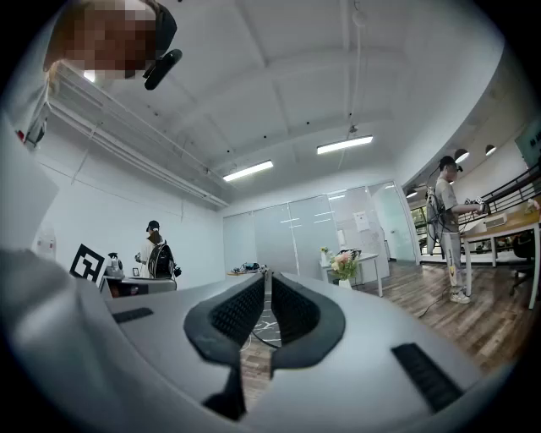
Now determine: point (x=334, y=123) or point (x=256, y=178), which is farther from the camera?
point (x=256, y=178)

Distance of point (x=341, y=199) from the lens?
10.0 feet

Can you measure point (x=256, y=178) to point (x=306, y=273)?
10.5 feet

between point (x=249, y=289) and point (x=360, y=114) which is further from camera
point (x=360, y=114)

